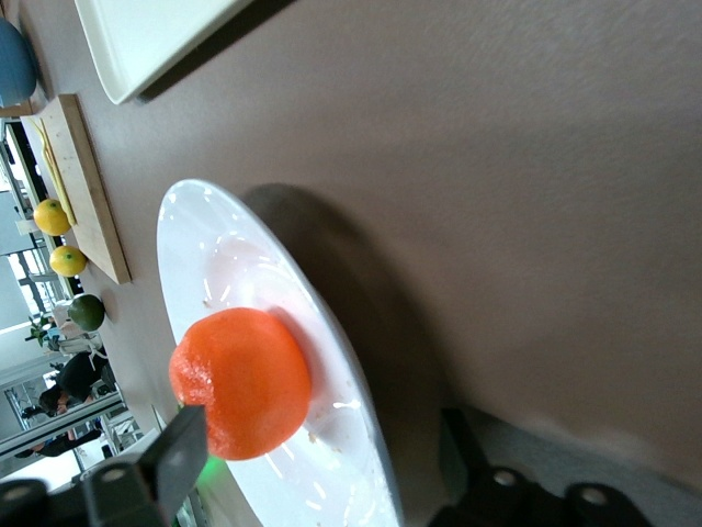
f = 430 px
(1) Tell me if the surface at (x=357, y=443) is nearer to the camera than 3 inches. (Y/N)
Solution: N
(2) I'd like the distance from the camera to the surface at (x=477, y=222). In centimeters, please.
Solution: 11.3 centimeters
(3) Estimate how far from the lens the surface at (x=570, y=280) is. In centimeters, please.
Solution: 9.8 centimeters
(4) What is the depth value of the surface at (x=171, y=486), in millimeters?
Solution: 123 millimeters
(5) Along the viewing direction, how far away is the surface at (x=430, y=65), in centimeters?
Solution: 11.0 centimeters
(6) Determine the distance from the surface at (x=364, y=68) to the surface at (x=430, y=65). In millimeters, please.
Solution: 26 millimeters
